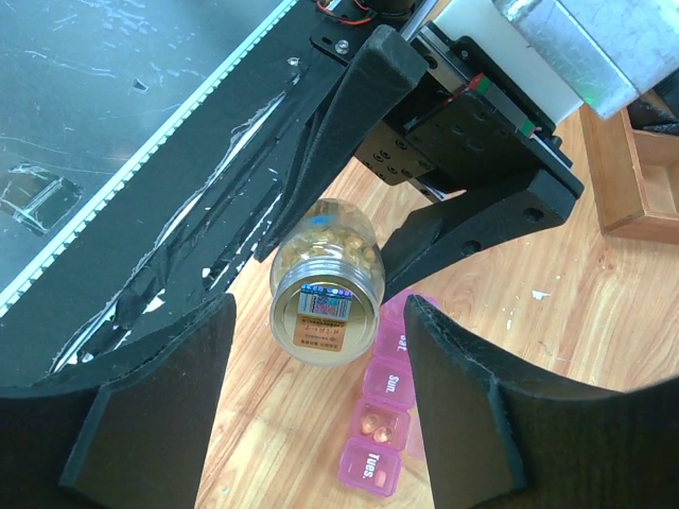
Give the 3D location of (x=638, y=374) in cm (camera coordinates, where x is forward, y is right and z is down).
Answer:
(35.0, 25.9, 10.5)

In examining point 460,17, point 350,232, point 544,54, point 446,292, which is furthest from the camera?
point 446,292

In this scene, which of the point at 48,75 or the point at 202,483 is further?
the point at 48,75

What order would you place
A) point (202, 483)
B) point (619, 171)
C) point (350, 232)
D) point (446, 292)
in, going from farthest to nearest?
1. point (619, 171)
2. point (446, 292)
3. point (202, 483)
4. point (350, 232)

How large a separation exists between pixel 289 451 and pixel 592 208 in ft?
1.17

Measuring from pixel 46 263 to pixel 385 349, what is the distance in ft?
0.84

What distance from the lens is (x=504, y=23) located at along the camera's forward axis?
0.13 m

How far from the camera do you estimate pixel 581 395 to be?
0.06m

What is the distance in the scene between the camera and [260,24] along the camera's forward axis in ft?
1.33

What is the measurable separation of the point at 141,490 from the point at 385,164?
17.9 centimetres

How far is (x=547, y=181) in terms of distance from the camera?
150 mm

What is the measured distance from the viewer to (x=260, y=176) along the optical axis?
1.160ft

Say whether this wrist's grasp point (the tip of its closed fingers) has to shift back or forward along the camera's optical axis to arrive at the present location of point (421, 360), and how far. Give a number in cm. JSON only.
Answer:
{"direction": "back", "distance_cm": 2.9}

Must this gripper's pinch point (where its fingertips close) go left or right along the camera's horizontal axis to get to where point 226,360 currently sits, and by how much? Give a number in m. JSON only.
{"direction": "left", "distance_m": 0.031}

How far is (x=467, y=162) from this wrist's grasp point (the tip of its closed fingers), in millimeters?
88

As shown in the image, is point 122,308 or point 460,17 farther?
point 122,308

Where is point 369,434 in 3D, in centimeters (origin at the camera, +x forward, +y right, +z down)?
(29.8, 2.4, 13.2)

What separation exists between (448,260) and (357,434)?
16.8cm

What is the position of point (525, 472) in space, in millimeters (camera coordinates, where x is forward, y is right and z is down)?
(61, 28, 33)

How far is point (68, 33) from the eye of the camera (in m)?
0.37

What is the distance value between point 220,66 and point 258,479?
0.35 meters

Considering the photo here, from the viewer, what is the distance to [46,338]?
0.28 meters

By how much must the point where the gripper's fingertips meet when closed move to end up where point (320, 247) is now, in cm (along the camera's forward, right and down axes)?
(1.6, 0.0, -2.1)

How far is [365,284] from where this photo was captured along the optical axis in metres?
0.15

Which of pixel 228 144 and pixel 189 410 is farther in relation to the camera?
pixel 228 144

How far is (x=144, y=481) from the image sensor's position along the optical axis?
0.08m

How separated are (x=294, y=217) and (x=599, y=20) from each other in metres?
0.13
